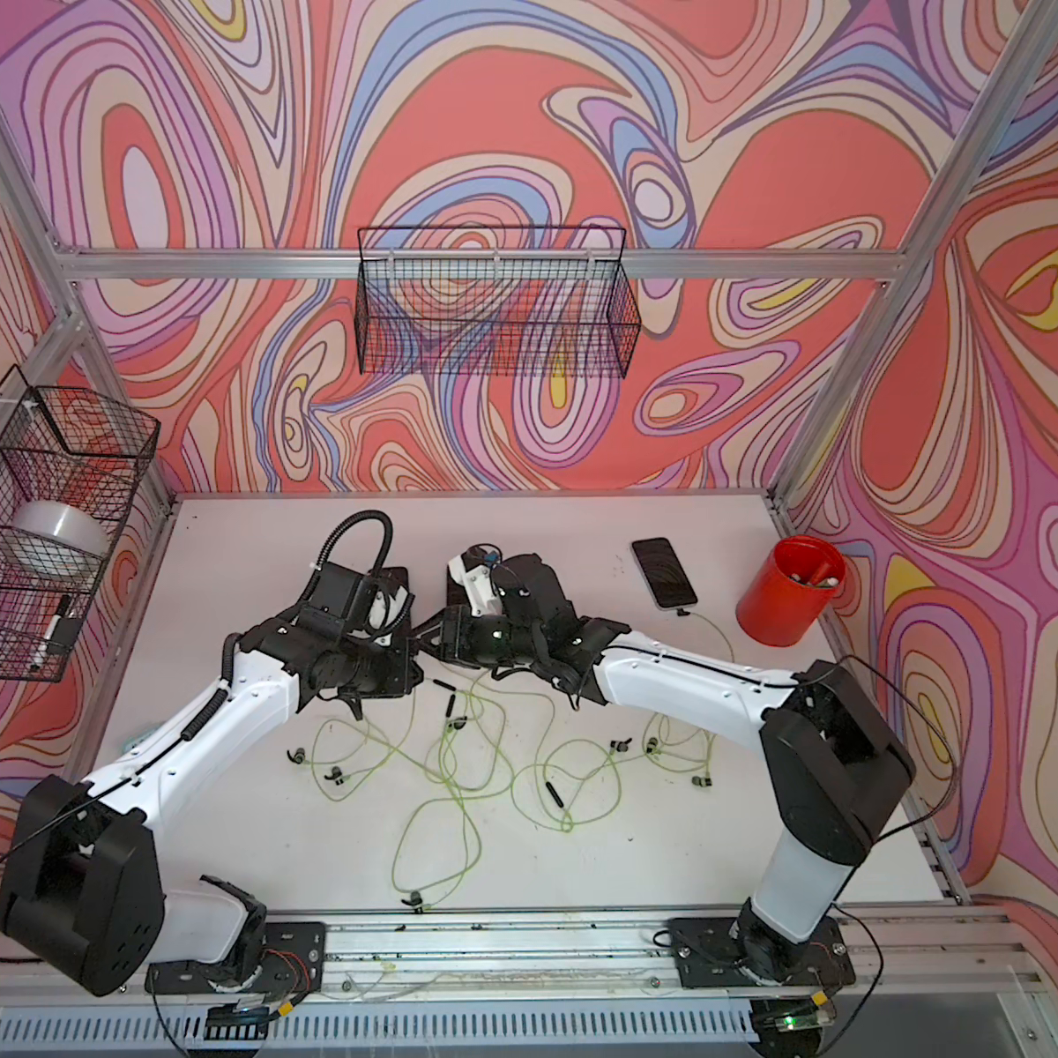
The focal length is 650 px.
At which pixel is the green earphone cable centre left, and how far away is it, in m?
(429, 901), 0.796 m
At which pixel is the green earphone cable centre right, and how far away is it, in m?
(543, 763), 0.899 m
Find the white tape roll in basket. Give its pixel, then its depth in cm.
(66, 523), 75.4 cm
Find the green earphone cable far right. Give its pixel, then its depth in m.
(700, 776), 0.886 m
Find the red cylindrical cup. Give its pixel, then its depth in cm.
(800, 577), 101.3 cm
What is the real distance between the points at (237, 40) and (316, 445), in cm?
59.1
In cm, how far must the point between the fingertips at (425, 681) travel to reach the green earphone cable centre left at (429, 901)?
26.6
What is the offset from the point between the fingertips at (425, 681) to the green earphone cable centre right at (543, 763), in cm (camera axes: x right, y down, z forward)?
16.2, 12.7, 7.3
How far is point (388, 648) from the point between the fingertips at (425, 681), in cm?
10.2
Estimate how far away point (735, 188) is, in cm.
85.2
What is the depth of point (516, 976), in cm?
74.3
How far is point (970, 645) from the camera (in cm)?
81.8
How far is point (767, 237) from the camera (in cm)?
90.9
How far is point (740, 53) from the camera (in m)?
0.754
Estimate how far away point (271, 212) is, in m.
0.879
